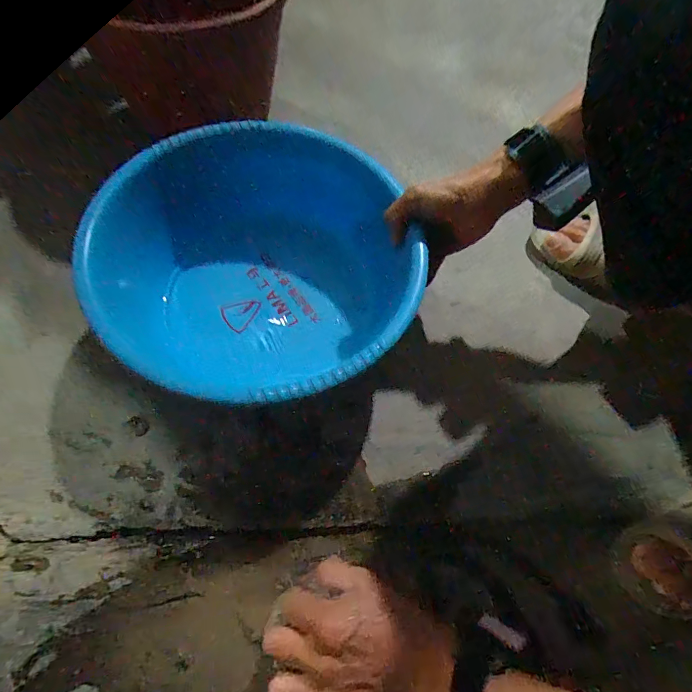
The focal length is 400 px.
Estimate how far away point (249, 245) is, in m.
0.384
